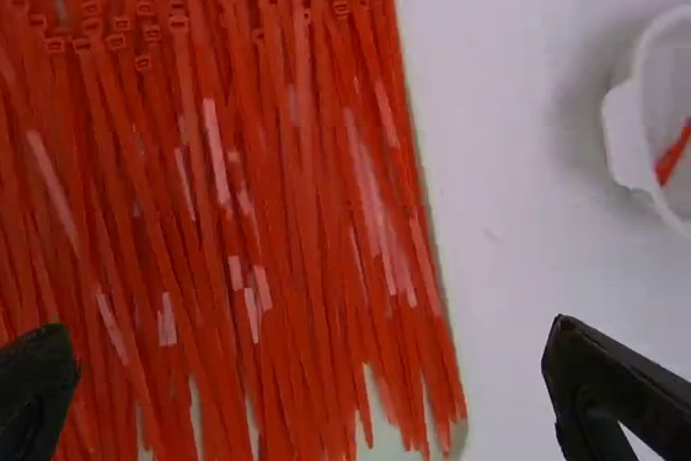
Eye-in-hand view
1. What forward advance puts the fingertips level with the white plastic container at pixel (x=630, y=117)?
About 18.6 cm
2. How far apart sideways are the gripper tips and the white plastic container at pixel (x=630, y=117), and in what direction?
Right by 18.2 cm
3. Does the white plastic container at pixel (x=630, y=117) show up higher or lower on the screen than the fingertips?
Higher
